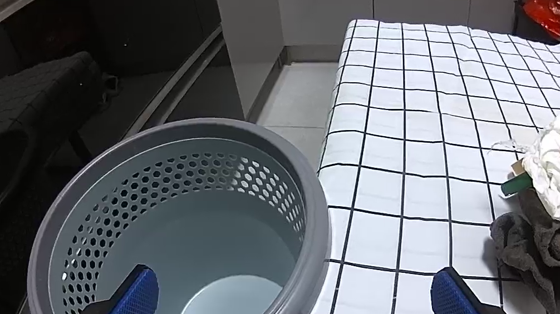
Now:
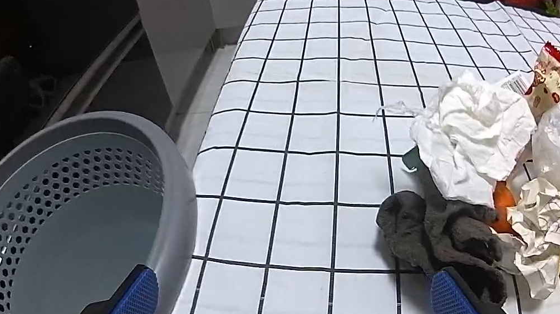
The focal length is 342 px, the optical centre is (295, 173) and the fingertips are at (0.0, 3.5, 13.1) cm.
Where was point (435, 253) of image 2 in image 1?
[543, 260]
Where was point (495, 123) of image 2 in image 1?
out of view
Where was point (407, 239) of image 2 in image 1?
[516, 250]
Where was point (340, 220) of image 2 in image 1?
[455, 234]
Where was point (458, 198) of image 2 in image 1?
[559, 219]
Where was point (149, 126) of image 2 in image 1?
[275, 137]
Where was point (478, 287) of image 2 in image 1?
out of view
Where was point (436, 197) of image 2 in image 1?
[543, 217]
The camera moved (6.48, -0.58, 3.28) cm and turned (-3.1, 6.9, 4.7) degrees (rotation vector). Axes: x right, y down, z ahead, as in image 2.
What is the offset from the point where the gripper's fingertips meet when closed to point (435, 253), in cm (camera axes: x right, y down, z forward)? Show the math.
Match in image 1: (543, 260)
Lens distortion: too large to triangulate
Depth by eye: about 14.3 cm
Right of the camera: about 6.3 cm
Down from the camera: about 3.6 cm
Offset = (right, down, depth) - fingertips = (6.3, 3.6, 14.3) - (0.0, 3.5, 13.1) = (6.3, 0.1, 1.2) cm
Would the fingertips close on that exact spot? no
